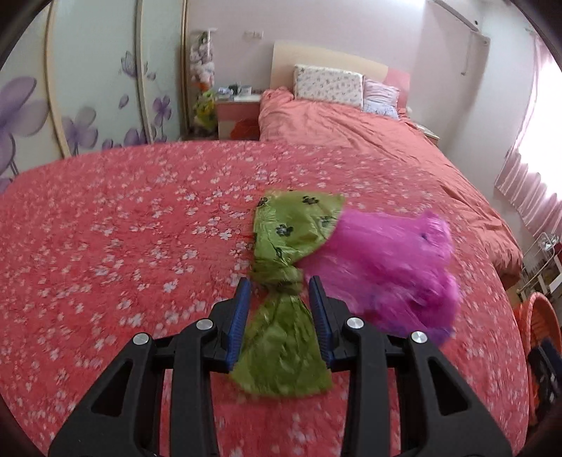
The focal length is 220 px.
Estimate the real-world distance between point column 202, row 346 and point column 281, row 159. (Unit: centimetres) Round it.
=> 29
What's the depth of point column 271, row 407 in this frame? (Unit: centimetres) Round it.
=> 10
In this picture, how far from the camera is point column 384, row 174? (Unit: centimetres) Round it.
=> 33
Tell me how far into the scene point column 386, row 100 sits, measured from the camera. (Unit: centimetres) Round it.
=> 175
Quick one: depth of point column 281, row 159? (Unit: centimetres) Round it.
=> 31
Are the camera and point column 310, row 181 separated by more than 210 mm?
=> Yes
